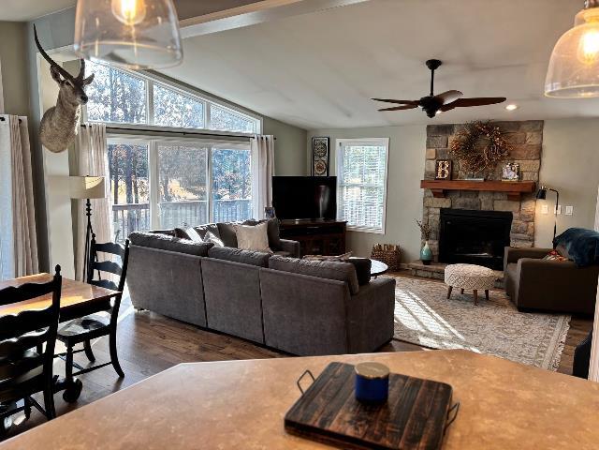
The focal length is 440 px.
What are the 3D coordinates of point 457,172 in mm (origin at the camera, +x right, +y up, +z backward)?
(2429, 814, -6824)

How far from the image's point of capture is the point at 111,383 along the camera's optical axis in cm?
332

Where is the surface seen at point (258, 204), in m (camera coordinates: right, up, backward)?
(-0.69, 0.34, -7.52)

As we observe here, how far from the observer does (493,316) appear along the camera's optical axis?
5.00 metres

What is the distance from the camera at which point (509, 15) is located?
350cm

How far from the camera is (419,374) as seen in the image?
1441 mm

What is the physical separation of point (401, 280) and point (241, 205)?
2900 mm

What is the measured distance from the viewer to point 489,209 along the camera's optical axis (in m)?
6.67

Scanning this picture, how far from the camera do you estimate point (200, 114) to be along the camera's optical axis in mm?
6812

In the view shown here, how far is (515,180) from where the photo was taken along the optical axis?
6.34 meters

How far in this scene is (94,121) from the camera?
547 centimetres

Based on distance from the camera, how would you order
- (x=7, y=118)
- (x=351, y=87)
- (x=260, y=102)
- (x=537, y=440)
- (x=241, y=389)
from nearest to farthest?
(x=537, y=440) → (x=241, y=389) → (x=7, y=118) → (x=351, y=87) → (x=260, y=102)

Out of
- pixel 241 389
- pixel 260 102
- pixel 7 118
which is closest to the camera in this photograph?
pixel 241 389

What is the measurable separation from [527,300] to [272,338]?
314cm

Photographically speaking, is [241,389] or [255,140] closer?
[241,389]

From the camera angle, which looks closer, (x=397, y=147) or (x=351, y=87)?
(x=351, y=87)

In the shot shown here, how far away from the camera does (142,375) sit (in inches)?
136

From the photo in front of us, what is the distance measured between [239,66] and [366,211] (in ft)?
11.4

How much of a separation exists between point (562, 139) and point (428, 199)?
2.01 meters

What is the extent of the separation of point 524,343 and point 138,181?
16.4ft

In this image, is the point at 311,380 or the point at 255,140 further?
the point at 255,140

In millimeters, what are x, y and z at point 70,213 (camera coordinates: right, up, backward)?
(-2548, 130, -4934)

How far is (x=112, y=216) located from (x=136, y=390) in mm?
4860
